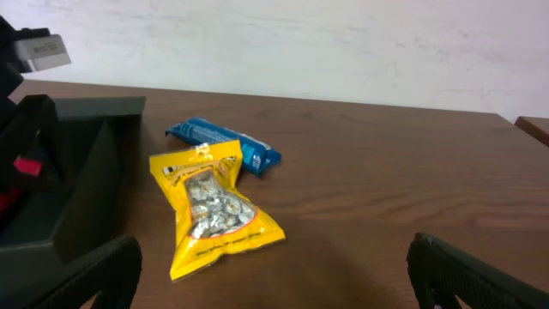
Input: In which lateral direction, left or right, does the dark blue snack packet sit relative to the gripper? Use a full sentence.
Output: To reach the dark blue snack packet, the hand has to go left.
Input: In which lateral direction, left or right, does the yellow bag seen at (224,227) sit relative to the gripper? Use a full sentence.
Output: To reach the yellow bag, the hand has to go left.
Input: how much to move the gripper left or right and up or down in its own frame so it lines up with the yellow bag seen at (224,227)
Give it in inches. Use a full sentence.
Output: The in-plane displacement from the gripper axis to the yellow bag seen at (224,227) amounts to 1.8 inches to the left and 4.1 inches down.
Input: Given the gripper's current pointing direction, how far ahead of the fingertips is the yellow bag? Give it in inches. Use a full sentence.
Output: Projected onto the approach axis, the distance from the fingertips to the yellow bag comes to 5.6 inches.
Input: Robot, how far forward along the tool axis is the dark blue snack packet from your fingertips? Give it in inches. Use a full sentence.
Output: For the fingertips to be even with the dark blue snack packet, the arm must advance 12.2 inches.
